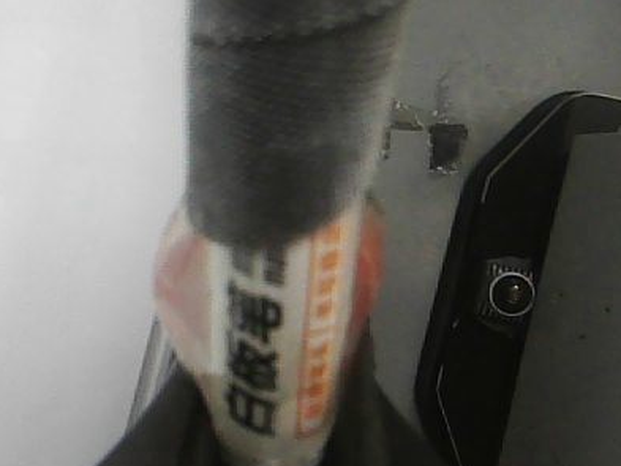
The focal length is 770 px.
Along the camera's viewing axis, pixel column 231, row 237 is 0.083 m out.
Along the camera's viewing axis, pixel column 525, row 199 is 0.963 m out.
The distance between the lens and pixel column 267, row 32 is 0.071 m.
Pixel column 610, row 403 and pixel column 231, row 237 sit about 0.668 m from each other.
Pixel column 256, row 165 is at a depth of 0.078 m.
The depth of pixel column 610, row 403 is 0.679 m.
